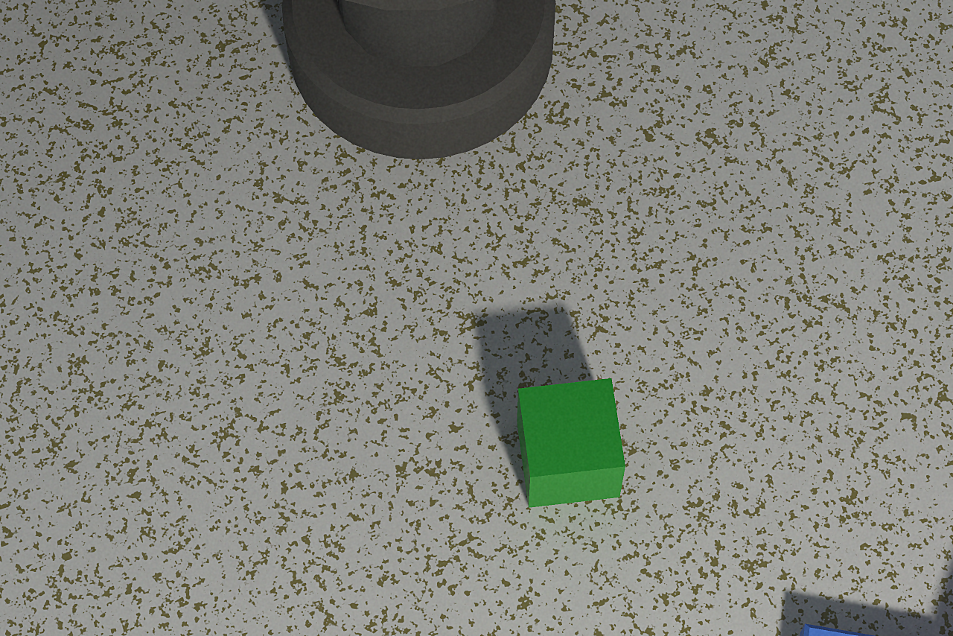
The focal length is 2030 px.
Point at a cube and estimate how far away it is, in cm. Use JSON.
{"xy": [570, 442], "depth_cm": 68.4}
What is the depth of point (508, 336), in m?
0.73
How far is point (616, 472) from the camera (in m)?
0.69
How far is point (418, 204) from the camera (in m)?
0.76
